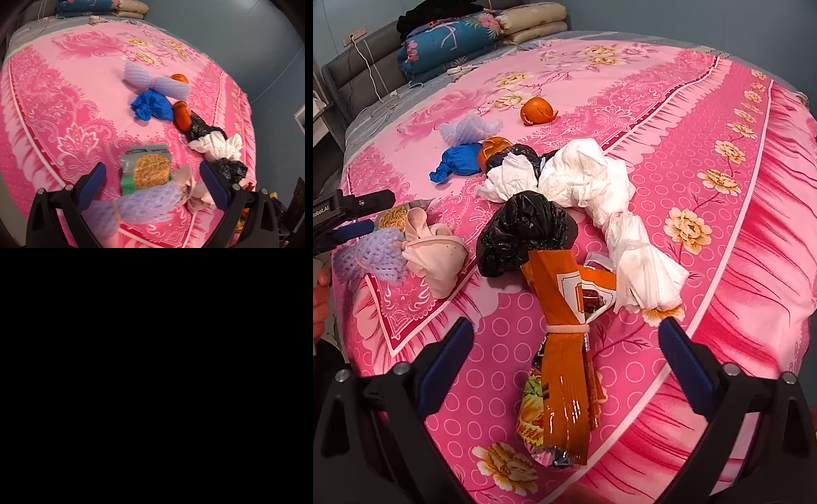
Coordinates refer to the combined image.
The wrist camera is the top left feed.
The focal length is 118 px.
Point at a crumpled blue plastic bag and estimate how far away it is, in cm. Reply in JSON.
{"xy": [152, 108], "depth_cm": 21.0}
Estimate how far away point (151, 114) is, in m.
0.207
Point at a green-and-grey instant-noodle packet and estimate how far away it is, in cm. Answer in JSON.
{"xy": [147, 170], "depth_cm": 12.1}
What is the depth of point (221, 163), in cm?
19.1
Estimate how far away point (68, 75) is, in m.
0.190
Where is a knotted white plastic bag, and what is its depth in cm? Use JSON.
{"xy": [219, 147], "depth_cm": 20.4}
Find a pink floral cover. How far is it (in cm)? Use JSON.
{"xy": [57, 95], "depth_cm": 15.6}
